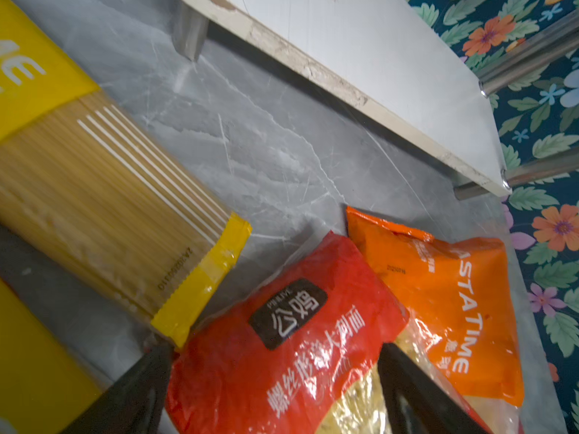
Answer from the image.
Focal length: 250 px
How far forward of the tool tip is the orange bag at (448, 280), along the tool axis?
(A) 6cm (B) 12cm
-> B
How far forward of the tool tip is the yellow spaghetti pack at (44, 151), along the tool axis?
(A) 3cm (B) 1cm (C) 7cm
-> C
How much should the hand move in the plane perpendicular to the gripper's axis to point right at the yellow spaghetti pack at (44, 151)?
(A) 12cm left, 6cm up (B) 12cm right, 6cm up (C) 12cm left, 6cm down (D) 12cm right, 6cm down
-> A
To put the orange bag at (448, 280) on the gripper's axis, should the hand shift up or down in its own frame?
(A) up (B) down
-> B
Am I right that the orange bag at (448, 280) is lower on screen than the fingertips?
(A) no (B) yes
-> A
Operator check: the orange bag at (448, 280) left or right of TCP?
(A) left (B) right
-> B
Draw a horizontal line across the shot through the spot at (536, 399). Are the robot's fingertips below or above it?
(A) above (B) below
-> A
